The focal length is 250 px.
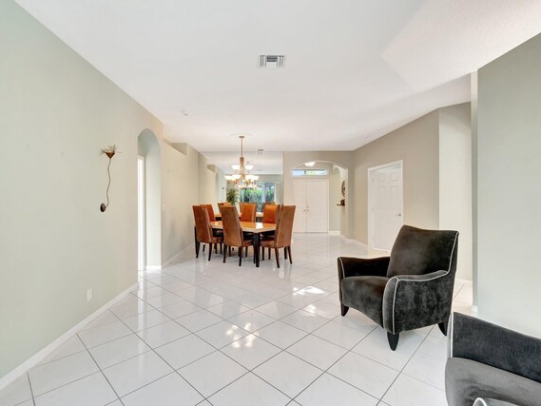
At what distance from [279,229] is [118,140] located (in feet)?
9.40

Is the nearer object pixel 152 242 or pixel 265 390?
pixel 265 390

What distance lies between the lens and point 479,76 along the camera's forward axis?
8.30ft

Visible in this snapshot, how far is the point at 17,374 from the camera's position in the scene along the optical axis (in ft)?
5.41

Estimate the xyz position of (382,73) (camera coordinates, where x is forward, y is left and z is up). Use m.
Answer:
(2.86, -1.22, 1.42)

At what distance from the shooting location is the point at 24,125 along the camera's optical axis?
1.72 meters

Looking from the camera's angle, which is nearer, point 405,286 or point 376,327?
point 405,286

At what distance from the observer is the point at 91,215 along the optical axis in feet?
8.14

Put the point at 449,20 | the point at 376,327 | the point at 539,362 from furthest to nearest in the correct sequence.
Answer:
1. the point at 376,327
2. the point at 449,20
3. the point at 539,362

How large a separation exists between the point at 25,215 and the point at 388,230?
6.17 meters

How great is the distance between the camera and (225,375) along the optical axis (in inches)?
68.4

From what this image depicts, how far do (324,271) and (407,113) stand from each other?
295cm

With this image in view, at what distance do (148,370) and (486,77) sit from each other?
3749mm

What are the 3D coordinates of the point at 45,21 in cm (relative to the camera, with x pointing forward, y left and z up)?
(185, 172, 138)

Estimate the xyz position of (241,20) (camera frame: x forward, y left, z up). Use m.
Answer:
(1.93, 0.23, 1.39)

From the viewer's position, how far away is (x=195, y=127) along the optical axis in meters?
4.85

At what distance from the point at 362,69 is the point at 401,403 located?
288 centimetres

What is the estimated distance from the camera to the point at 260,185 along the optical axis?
13889 mm

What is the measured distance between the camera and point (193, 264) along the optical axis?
15.3ft

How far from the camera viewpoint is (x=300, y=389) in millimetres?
1628

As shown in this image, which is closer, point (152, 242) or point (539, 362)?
point (539, 362)

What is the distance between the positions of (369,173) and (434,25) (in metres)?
4.64

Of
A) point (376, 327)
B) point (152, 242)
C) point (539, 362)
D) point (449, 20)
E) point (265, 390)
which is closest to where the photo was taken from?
point (539, 362)
